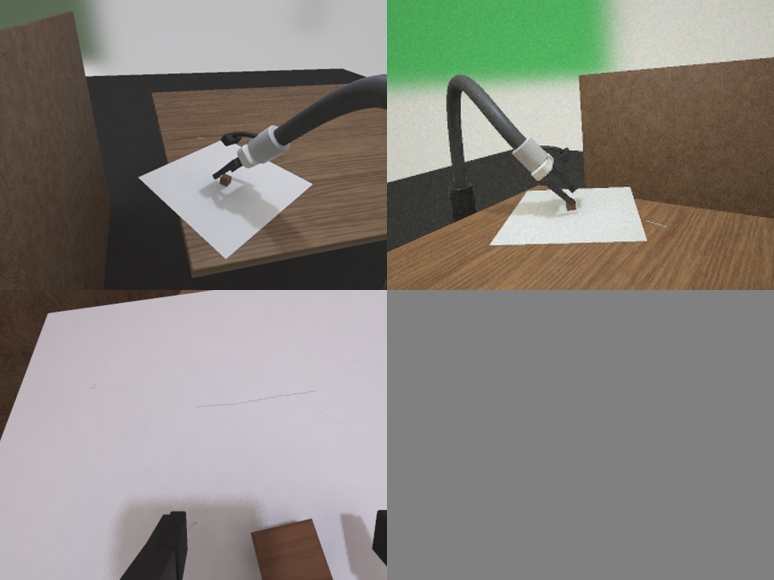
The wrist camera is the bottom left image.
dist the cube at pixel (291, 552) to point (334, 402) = 9.3 cm.
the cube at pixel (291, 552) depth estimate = 10.9 cm.
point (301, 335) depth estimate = 18.3 cm.
